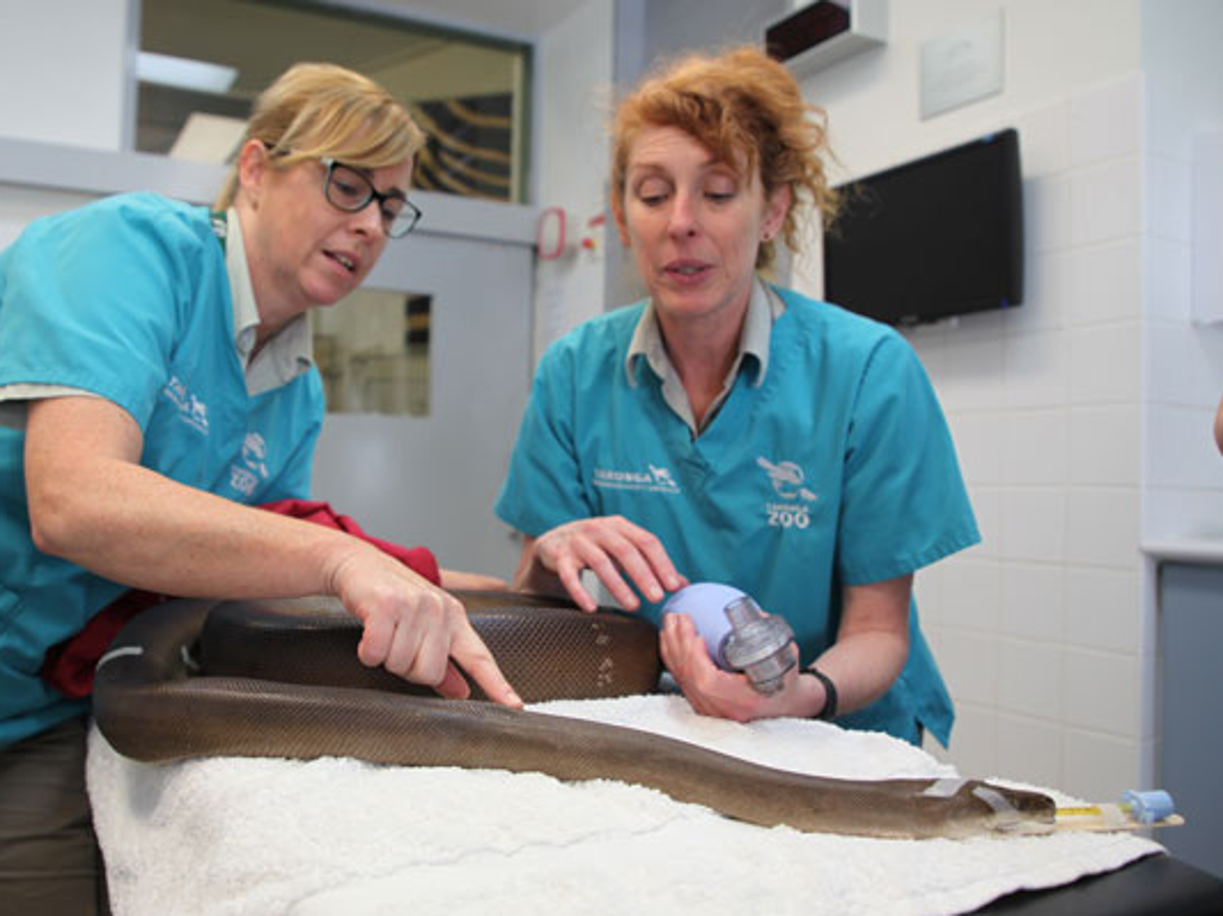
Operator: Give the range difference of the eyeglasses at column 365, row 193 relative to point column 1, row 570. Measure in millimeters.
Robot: 145
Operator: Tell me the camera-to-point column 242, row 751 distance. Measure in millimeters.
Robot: 681
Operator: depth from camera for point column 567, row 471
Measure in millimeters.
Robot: 1193
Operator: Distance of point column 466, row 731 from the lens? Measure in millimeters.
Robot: 666
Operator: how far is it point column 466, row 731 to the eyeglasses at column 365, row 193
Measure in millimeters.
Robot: 599
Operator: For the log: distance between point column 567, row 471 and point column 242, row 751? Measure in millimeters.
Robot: 584
